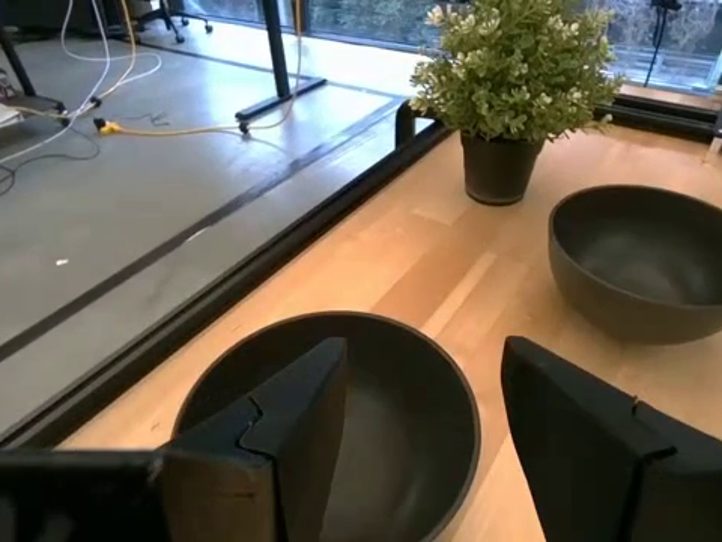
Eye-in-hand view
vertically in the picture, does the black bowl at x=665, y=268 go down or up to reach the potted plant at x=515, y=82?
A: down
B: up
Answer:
B: up
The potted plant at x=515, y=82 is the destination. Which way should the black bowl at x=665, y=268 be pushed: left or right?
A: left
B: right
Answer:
A: left
